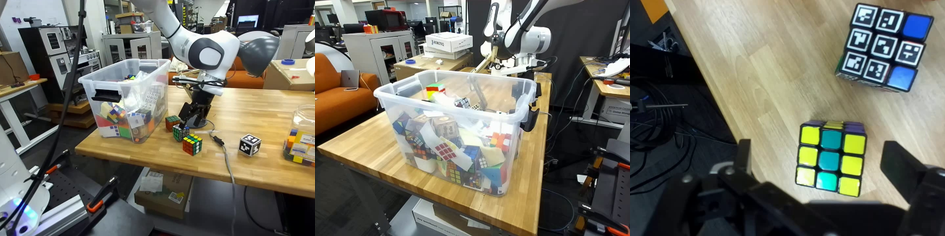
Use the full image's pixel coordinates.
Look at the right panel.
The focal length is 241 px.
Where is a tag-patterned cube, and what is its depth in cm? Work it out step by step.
Pixel: (882, 46)
Endpoints: (848, 35), (921, 57)
Size in pixels = √((921 - 848)² + (57 - 35)²) = 76 px
Real size ≈ 5.2 cm
Depth = focal length × real size / size in pixels = 241 × 5.2 / 76 = 16.5 cm
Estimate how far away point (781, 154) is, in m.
0.26
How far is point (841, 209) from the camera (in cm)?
9.3
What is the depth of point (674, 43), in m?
1.11
